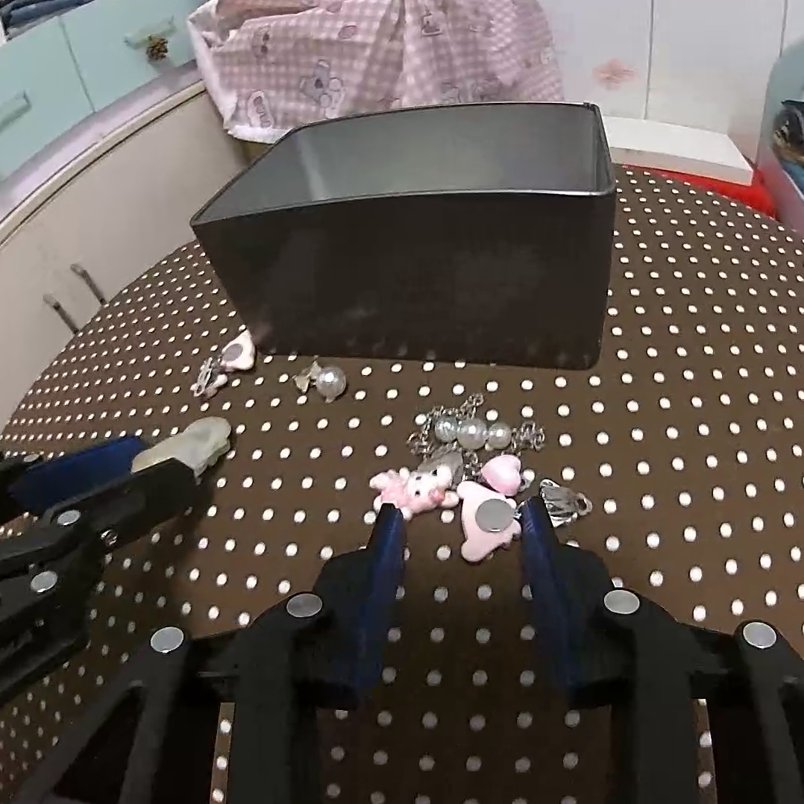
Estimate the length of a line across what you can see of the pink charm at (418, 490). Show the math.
Actual size ~ 2.3 cm
Edge pixels: (374, 499), (449, 485)
Apparent size = sqrt((449 - 374)**2 + (499 - 485)**2) = 76 px
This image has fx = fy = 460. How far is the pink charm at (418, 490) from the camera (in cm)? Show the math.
Depth = focal length * actual size / apparent size = 460 * 2.3 / 76 = 13.9 cm
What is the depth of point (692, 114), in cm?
107.6
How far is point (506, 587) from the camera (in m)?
0.119
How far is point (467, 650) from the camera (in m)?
0.109
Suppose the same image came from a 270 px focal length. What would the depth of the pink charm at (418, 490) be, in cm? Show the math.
Depth = focal length * actual size / apparent size = 270 * 2.3 / 76 = 8.2 cm
